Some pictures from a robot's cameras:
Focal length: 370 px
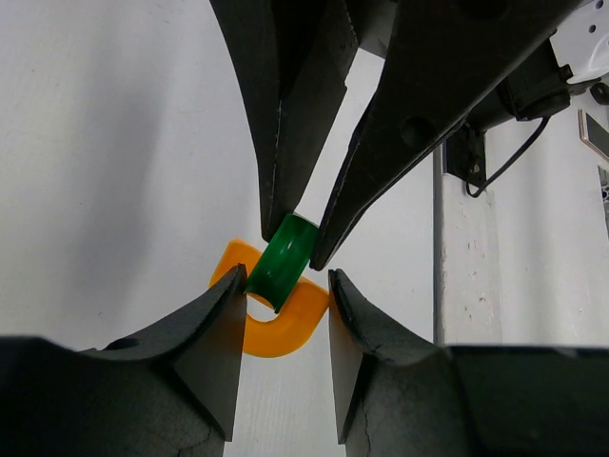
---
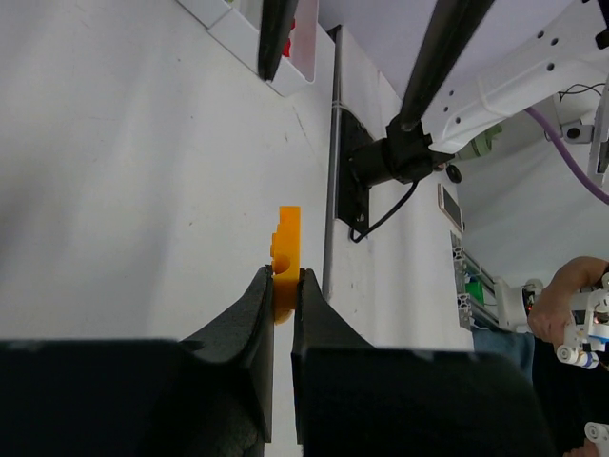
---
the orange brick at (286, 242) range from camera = 0.143 meters
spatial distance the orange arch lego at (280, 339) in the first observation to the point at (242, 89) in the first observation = 0.095 meters
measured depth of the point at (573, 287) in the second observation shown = 0.536 meters
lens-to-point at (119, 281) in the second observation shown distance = 0.266 meters
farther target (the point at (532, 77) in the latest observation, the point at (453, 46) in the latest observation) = The point at (532, 77) in the latest observation
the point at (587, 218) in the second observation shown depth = 1.379 meters
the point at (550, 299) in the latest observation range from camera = 0.544 meters
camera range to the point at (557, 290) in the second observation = 0.549 meters
